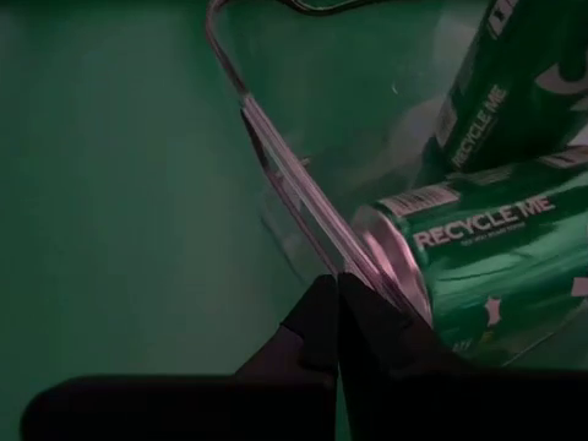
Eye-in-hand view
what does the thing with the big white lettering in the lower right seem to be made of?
it looks like thin, shiny metal, probably aluminum.

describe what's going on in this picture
two green drink cans marked "recycle me" are on the right, against a green background. a thin, shiny, bent strip or wire runs down from the top toward the black gripper at the bottom, and there's something see-through behind it. the whole view is pretty dim.

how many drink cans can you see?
two cans

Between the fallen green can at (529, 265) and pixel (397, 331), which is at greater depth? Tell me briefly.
I'd go with the fallen green can at (529, 265).

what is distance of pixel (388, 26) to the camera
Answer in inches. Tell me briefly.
Pixel (388, 26) sits about 11.4 inches away.

